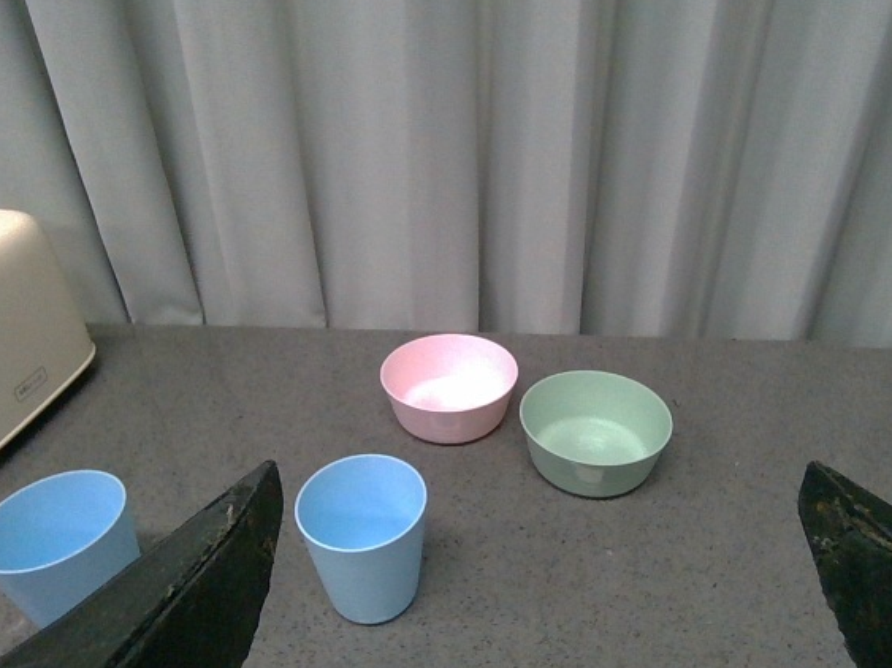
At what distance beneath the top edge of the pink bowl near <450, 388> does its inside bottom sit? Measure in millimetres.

45

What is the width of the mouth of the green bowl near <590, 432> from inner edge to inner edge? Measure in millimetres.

113

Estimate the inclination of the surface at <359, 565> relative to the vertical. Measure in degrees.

7

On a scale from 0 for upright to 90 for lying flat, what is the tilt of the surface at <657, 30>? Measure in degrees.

4

